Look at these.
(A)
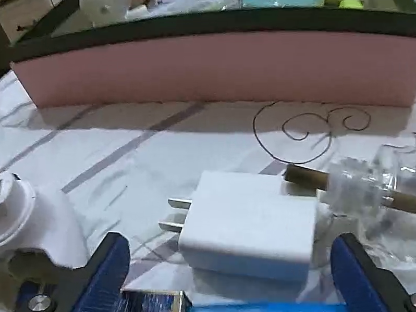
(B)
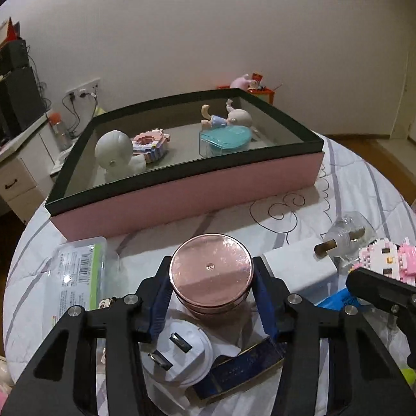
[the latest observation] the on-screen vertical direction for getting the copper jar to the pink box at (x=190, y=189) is up
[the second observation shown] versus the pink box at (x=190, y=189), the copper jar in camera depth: closer
